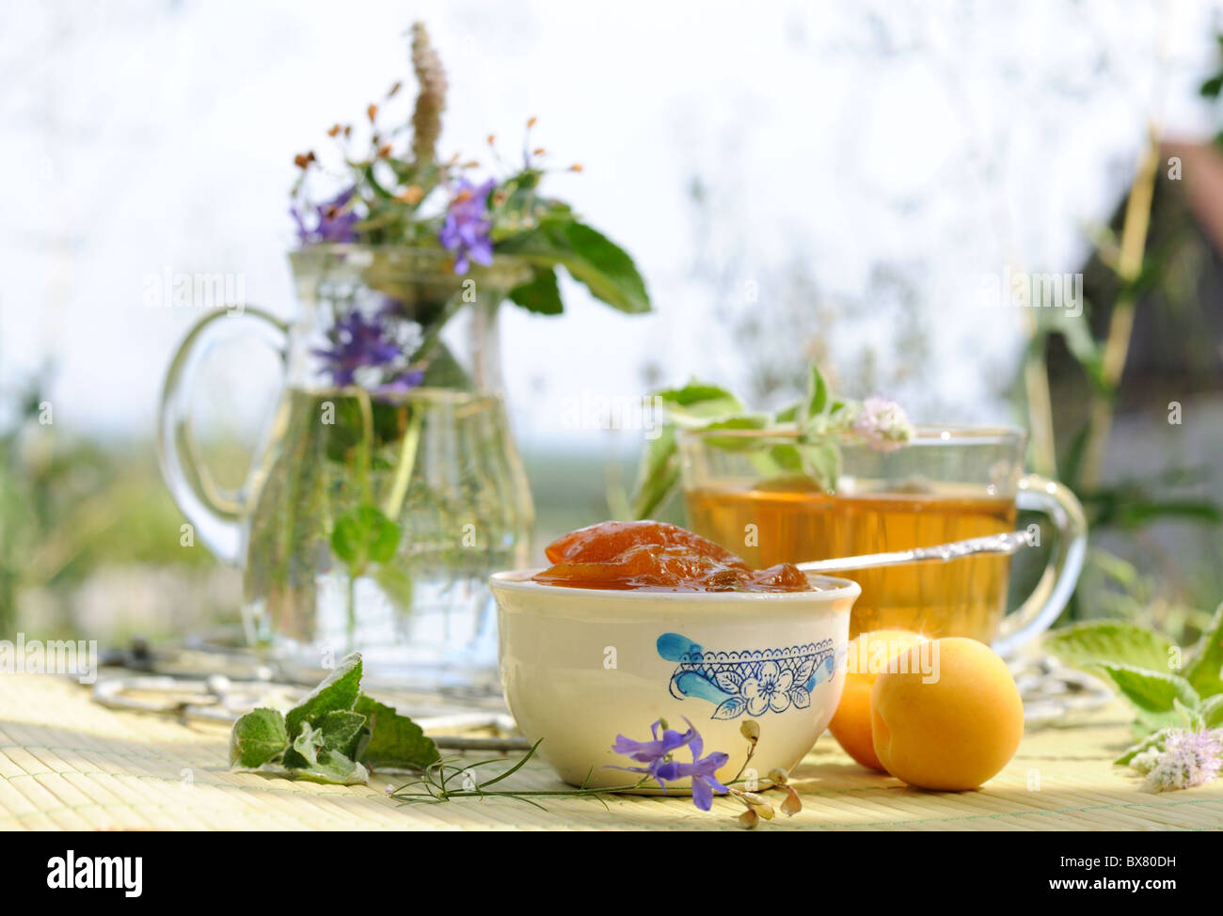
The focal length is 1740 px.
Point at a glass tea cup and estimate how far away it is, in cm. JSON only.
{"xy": [892, 519], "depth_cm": 57.6}
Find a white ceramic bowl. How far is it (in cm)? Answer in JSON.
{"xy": [669, 669], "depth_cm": 48.7}
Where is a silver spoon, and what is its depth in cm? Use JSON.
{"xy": [929, 553], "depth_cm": 56.4}
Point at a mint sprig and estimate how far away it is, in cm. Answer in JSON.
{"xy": [769, 456], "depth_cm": 58.6}
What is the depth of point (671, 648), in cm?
48.6
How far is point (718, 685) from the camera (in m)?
0.489
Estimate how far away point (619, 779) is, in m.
0.502
